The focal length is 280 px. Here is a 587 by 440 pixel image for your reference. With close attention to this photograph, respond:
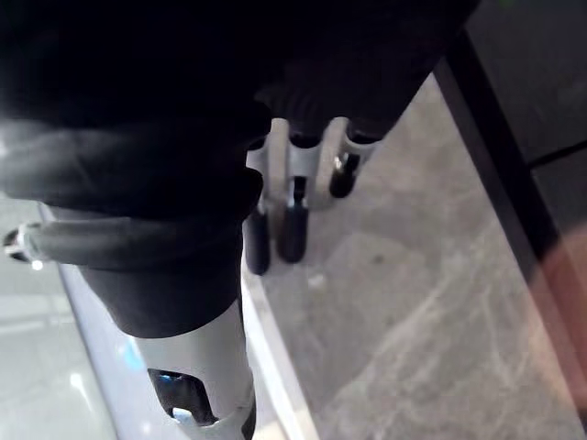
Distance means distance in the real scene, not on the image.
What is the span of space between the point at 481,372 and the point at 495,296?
5.4 cm

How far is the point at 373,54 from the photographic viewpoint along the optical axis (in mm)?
71

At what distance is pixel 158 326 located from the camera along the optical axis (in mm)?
68

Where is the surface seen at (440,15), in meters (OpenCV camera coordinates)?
(0.035, -0.049, 0.062)

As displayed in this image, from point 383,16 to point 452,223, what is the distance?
0.585 ft

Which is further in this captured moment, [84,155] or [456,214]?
[456,214]

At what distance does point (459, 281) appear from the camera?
19.6 centimetres

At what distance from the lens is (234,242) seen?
0.223 ft

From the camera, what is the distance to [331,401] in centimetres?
16.8

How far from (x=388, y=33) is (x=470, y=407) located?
0.744 ft

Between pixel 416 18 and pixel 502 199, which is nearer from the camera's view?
pixel 416 18

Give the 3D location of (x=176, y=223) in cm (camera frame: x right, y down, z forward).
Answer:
(-2.2, -0.2, 5.4)

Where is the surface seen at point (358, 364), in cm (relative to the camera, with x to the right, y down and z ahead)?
(4.5, 8.4, 17.4)

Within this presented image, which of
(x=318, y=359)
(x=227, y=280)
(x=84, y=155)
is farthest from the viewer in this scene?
(x=318, y=359)

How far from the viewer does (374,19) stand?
6.1cm

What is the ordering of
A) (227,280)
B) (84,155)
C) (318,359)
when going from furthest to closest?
1. (318,359)
2. (227,280)
3. (84,155)

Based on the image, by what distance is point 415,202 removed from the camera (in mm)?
199

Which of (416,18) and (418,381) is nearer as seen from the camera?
(416,18)

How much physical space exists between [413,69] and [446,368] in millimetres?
188

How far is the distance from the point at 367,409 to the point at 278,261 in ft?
0.350

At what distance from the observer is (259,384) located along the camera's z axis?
0.538ft

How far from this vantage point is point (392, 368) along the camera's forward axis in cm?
17.7

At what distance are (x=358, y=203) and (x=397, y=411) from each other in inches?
5.32
